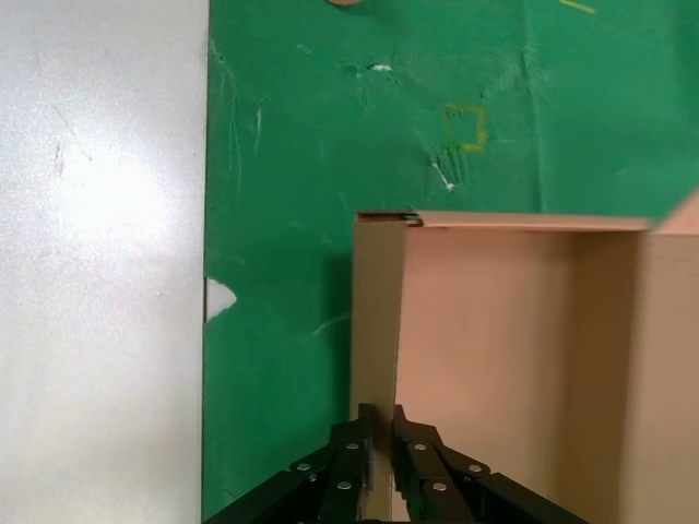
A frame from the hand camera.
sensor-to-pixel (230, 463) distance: 24.1 cm.
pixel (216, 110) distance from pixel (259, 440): 19.7 cm.
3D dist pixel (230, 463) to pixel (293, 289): 10.5 cm.
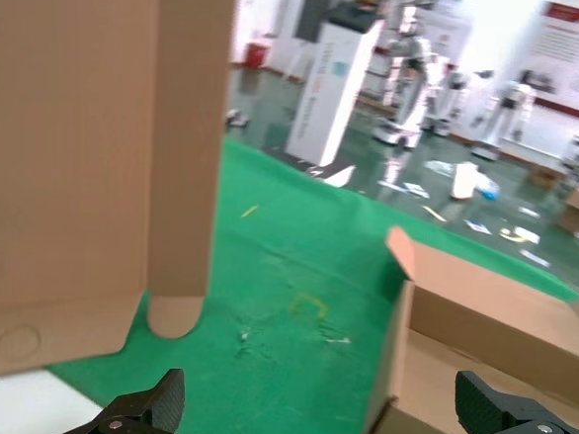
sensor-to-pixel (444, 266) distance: 50.8 cm.
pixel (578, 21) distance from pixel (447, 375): 673.4 cm.
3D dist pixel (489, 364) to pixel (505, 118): 620.9 cm.
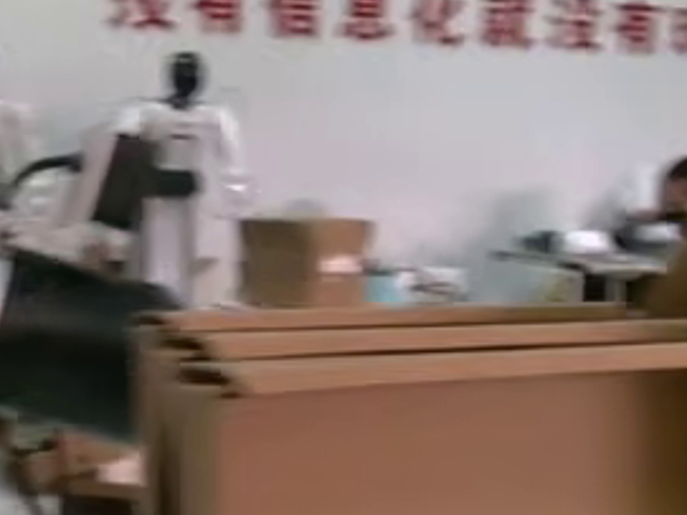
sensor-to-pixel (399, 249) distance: 494.5 cm.
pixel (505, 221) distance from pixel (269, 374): 496.0 cm.
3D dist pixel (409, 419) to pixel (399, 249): 466.6 cm.
